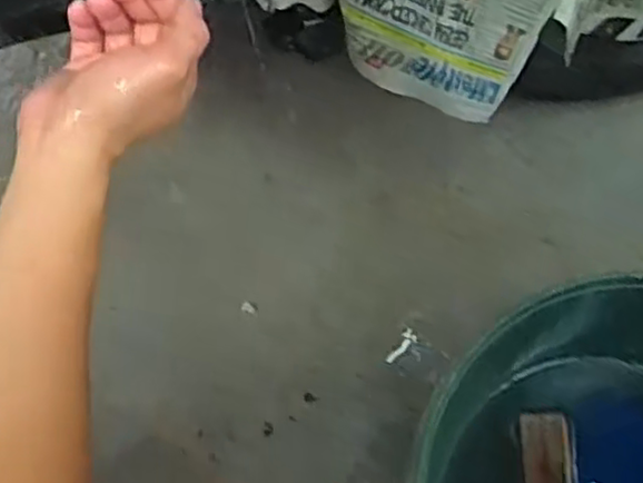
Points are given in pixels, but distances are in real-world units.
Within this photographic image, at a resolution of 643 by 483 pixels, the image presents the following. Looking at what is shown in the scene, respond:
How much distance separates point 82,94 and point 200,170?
0.486 meters

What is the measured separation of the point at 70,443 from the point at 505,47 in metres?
0.459

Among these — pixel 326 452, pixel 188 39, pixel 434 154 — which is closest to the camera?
pixel 188 39

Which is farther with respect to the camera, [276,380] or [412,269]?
[412,269]

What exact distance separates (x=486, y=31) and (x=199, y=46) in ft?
0.957

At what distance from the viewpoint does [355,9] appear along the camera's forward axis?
1.758 ft

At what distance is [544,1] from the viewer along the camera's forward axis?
24.87 inches

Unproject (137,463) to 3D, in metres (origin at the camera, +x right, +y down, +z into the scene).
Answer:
(-0.188, 0.227, 0.812)

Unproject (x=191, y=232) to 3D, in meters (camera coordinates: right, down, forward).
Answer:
(-0.147, -0.011, 0.888)

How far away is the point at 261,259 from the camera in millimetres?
871

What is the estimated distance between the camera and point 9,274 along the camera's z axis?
42.7 centimetres

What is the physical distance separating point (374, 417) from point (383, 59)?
0.368m

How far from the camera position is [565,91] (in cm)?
87.2

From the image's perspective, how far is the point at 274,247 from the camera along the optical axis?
2.868 feet

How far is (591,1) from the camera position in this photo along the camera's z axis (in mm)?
706

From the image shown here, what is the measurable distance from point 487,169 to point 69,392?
556 mm

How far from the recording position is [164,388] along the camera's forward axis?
0.829m

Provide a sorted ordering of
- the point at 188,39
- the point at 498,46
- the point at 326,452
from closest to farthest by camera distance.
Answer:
the point at 188,39
the point at 498,46
the point at 326,452

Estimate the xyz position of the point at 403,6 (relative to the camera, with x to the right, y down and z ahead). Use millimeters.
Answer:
(60, -172, 557)

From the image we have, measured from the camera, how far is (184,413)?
80.9 centimetres

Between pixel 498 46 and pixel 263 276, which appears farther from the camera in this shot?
pixel 263 276

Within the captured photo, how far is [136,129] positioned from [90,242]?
0.220 feet
